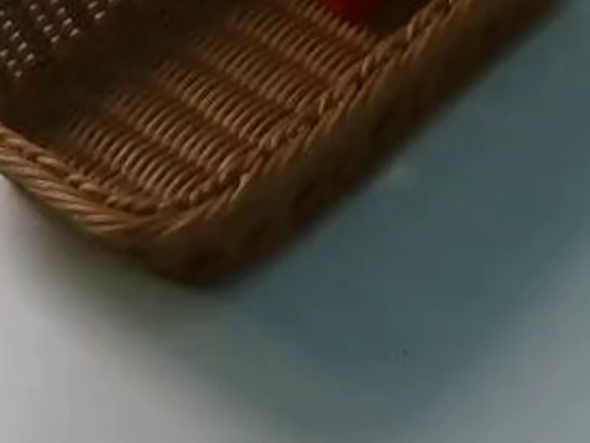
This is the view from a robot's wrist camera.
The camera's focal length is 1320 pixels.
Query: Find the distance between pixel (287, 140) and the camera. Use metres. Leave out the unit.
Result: 0.493
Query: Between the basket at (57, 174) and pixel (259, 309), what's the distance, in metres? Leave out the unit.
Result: 0.091
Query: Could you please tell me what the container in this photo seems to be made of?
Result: Brown woven wicker or rattan
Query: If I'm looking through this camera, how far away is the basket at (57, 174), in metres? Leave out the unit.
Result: 0.498
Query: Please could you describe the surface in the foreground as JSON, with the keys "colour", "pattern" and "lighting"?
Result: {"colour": "pale grey to bluish-grey", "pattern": "plain", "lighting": "brighter at the lower left, shadowed toward the right"}
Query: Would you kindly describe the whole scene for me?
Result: A brown woven basket fills the upper left of the view, with its rounded corner pointing toward the bottom of the photo. Part of something red is visible at the top edge, but too little of it shows to say what it is. The basket rests on a plain, pale surface, with a broad bluish-grey shadow to its right.
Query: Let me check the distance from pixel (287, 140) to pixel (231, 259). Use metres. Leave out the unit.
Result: 0.060
